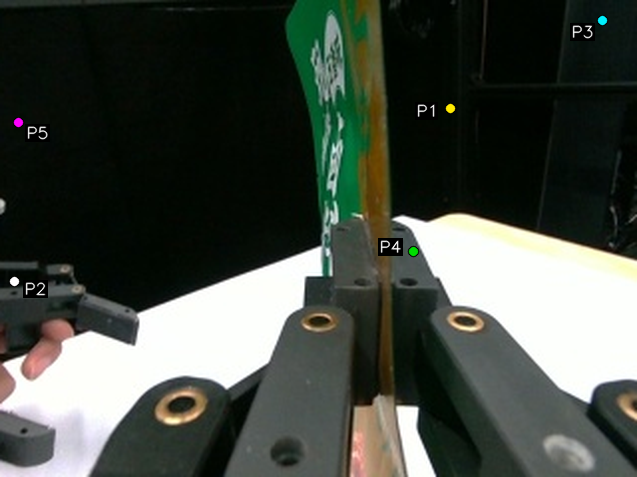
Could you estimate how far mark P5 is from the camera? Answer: ~0.916 m
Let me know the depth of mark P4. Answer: ~0.094 m
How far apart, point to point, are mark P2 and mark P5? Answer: ~0.826 m
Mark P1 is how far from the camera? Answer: ~1.386 m
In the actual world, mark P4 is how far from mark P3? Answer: ~1.562 m
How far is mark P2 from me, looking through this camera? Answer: ~0.270 m
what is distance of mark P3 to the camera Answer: ~1.252 m
